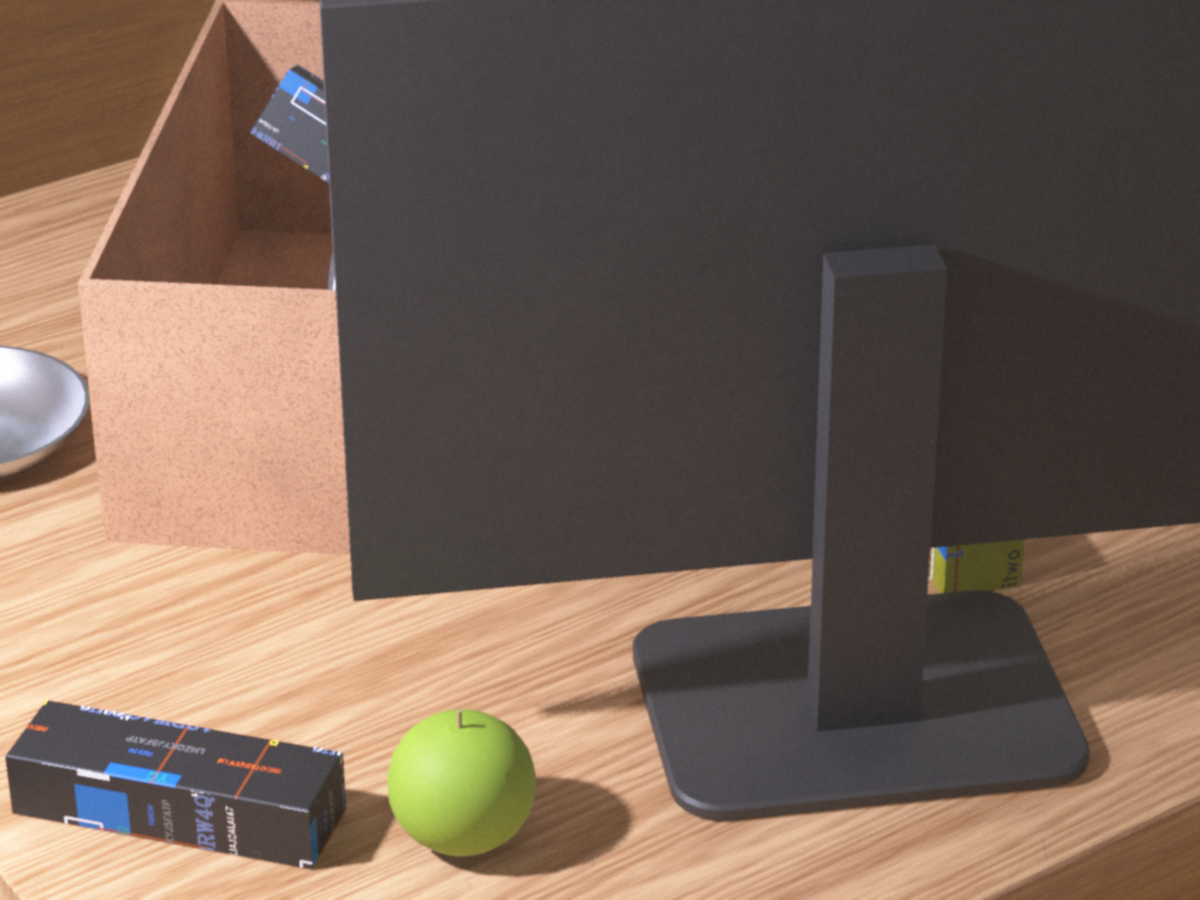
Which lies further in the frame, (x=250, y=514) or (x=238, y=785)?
(x=250, y=514)

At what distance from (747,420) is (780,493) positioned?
0.05 meters

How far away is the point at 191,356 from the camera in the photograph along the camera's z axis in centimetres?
177.9

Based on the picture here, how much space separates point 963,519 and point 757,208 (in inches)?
8.67

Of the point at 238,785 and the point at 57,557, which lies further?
the point at 57,557

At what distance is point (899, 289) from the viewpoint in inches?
60.82

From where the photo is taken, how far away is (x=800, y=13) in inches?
58.63

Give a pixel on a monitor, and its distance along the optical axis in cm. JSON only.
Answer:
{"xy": [772, 344], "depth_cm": 158.1}

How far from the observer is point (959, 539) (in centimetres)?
166.1

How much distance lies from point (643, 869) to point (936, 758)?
17.0 cm

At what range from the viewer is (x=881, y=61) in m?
1.51

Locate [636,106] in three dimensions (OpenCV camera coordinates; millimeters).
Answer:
(17, -160, 1501)

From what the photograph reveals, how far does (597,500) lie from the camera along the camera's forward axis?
5.294ft

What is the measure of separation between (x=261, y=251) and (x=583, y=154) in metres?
0.67

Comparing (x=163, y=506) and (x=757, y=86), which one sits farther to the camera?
(x=163, y=506)

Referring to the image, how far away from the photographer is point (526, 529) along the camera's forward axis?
5.302 ft

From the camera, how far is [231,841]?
63.23 inches

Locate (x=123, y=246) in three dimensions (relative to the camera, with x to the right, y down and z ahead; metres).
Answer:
(-0.272, -0.116, 1.841)
